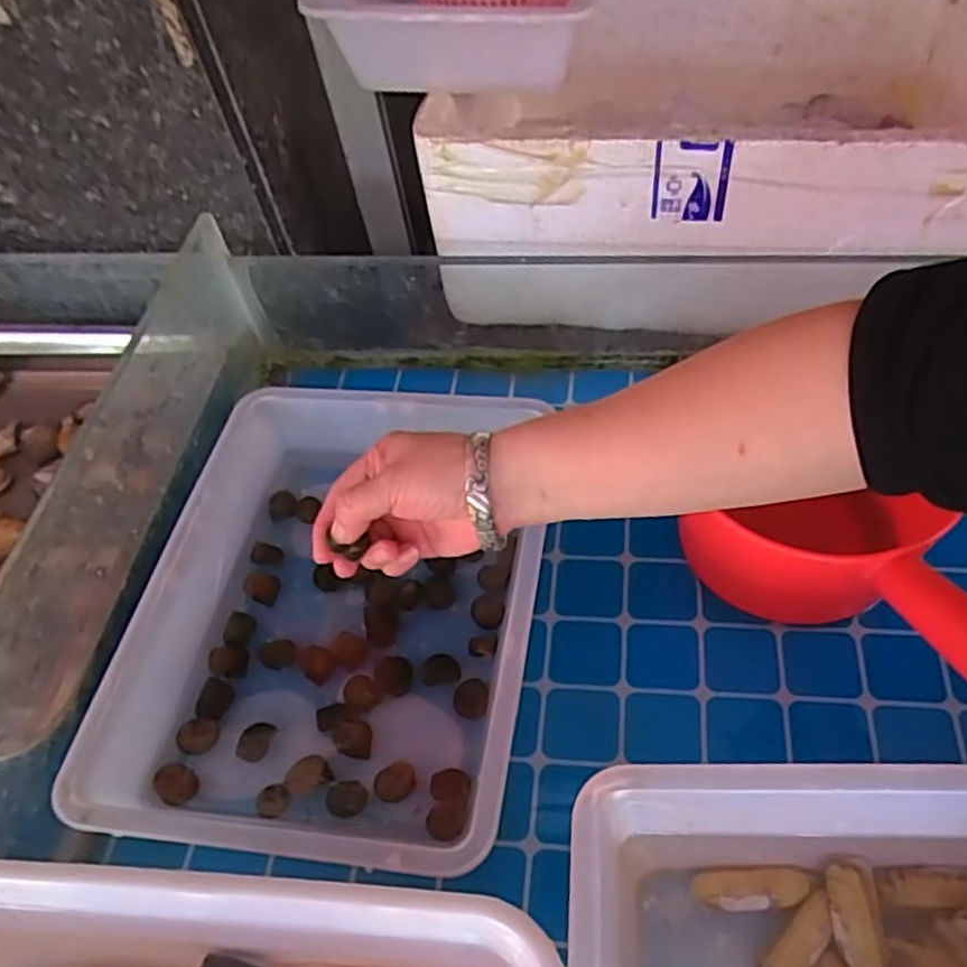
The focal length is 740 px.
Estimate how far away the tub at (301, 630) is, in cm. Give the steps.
Edge pixels: (63, 758), (511, 755)
Actual size ≈ 30.6 cm
Apparent size = √((511 − 63)² + (758 − 755)²) = 448 px
Distance from the camera = focal length × actual size ÷ apparent size = 740 × 30.6 ÷ 448 = 50.5 cm
